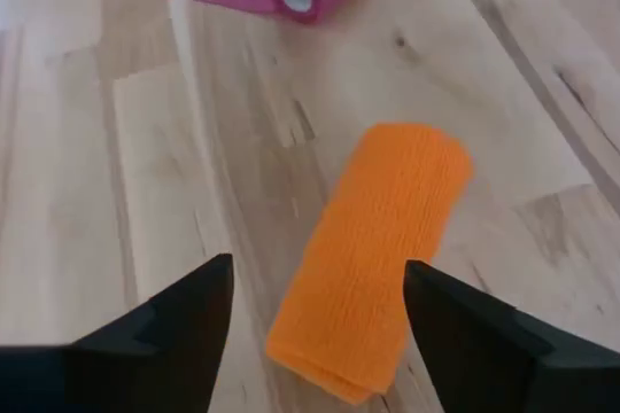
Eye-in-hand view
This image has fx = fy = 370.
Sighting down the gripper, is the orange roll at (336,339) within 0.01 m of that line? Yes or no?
No.
